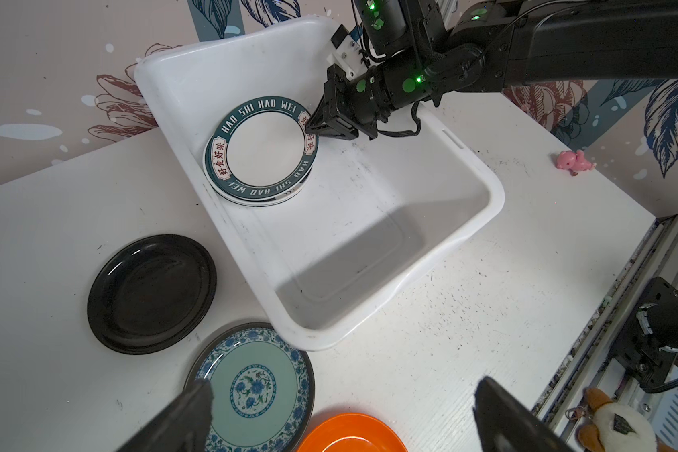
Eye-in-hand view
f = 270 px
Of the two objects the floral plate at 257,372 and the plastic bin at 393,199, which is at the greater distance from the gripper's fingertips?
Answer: The plastic bin.
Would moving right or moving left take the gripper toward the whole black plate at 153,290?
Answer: Left.
